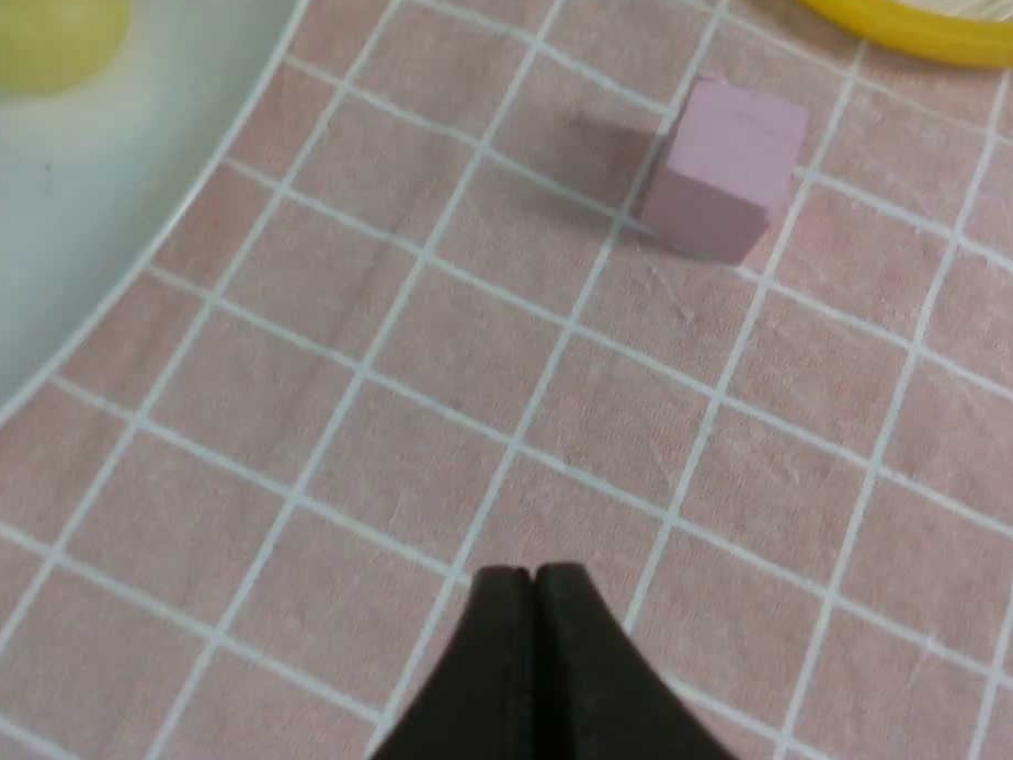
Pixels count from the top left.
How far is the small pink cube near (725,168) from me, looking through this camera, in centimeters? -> Roughly 27.5 cm.
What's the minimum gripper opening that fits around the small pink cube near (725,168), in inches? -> 1.5 in, roughly.
